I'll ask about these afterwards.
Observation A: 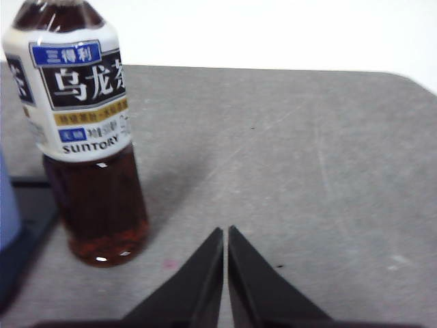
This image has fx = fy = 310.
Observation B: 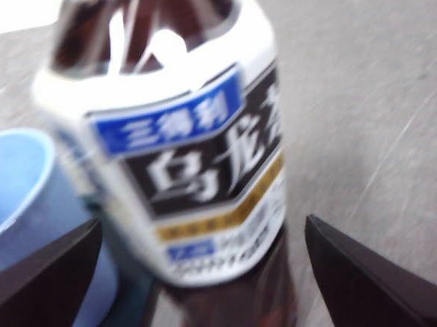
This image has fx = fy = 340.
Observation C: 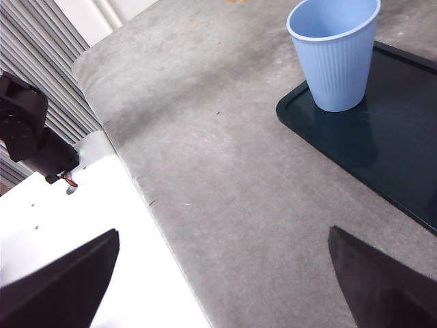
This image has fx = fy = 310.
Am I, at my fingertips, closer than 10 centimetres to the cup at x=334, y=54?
no
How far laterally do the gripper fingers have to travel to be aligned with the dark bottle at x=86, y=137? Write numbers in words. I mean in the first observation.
left: eight centimetres
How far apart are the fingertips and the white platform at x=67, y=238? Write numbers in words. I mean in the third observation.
thirty-five centimetres
